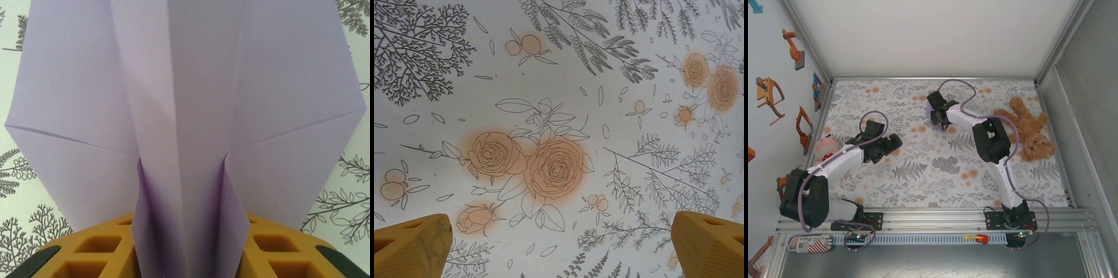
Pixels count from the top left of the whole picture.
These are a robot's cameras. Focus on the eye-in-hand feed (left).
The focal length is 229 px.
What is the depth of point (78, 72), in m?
0.09
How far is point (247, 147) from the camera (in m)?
0.09
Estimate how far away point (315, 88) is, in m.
0.09
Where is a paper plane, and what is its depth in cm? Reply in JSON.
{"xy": [191, 98], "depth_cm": 7.9}
